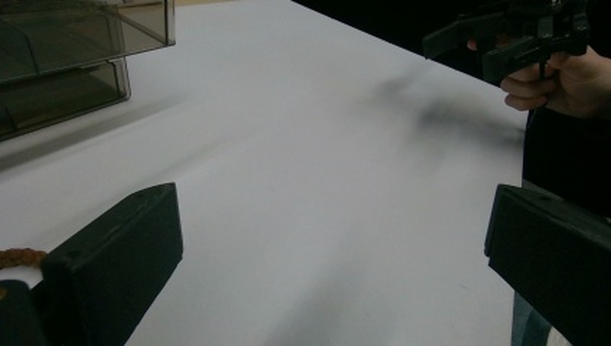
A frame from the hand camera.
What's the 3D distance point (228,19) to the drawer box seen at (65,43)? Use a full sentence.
From point (228,19) to the drawer box seen at (65,43) it is 34.8 cm.
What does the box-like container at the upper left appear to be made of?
It appears to be made of transparent, tinted plastic.
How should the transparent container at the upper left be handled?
It should be gripped gently and kept level so that its clear walls are not scratched or cracked.
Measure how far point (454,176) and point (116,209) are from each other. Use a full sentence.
The estimated distance from point (116,209) to point (454,176) is 29.1 cm.
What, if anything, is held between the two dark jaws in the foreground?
Nothing is held between the two foreground jaws, which are open.
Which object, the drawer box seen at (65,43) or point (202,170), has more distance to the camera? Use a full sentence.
Comparing how far the drawer box seen at (65,43) and point (202,170) are from the camera, the farther is point (202,170).
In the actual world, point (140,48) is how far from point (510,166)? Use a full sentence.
Between point (140,48) and point (510,166), the distance is 35.9 cm.
